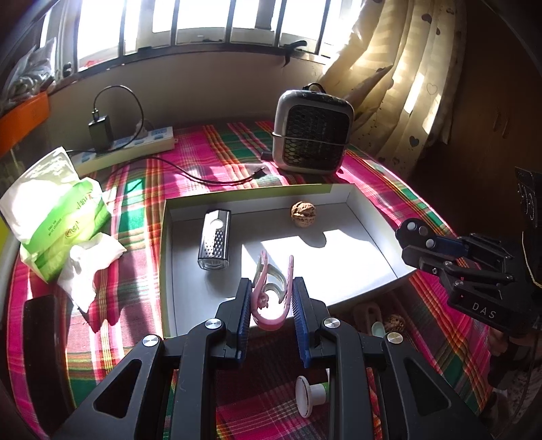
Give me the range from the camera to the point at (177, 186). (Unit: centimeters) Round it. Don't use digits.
Twenty-seven centimetres
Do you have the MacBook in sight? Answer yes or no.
No
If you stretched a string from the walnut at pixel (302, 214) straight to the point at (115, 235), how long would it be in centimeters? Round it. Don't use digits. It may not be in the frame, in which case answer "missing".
Twenty-two centimetres
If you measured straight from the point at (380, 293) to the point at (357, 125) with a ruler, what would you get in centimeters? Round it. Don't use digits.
Fifty-seven centimetres
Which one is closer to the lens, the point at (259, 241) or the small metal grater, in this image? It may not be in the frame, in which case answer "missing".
The small metal grater
